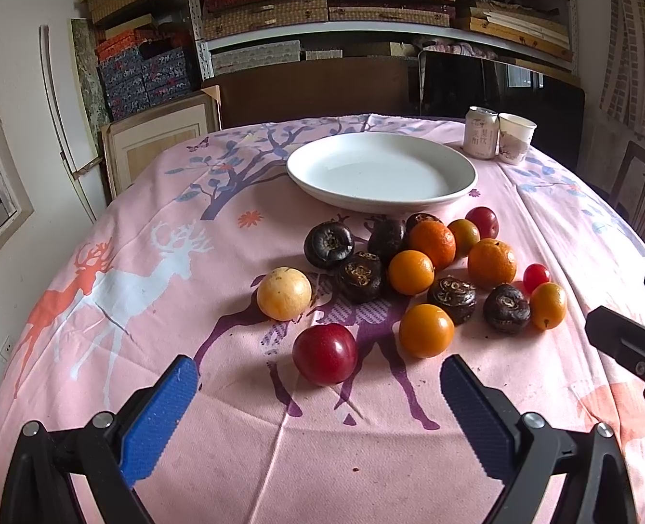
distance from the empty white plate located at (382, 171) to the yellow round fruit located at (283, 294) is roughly 28 centimetres
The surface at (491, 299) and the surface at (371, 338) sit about 10 centimetres from each other.
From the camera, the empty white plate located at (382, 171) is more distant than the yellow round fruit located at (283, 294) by 20 centimetres.
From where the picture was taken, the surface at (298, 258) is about 29 centimetres away.
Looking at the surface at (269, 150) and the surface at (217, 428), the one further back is the surface at (269, 150).
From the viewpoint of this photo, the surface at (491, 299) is 21 centimetres away.
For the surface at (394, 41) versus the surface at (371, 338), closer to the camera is the surface at (371, 338).
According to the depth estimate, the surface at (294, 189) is 39 centimetres from the camera.
